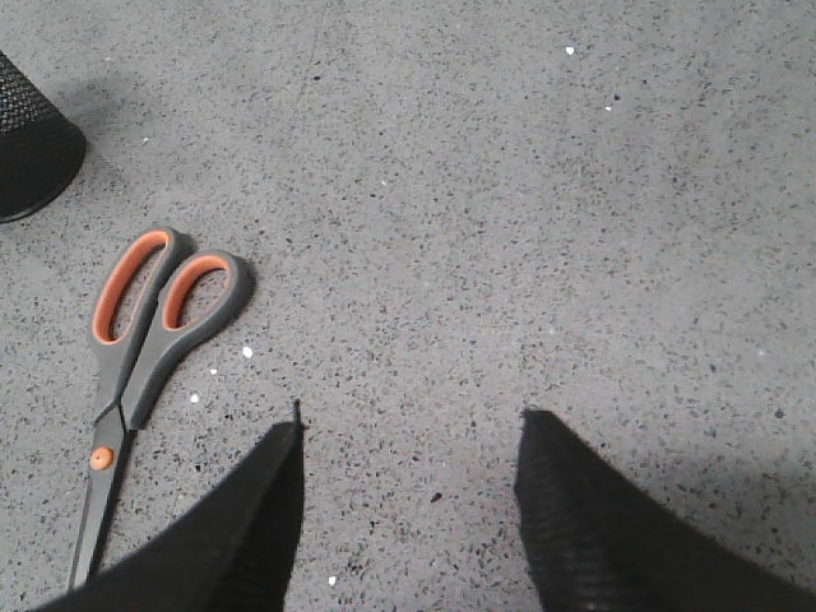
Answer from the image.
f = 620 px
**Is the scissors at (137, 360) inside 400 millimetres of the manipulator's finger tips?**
Yes.

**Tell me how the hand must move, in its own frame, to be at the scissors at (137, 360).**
Left by 129 millimetres, down by 64 millimetres, forward by 172 millimetres.

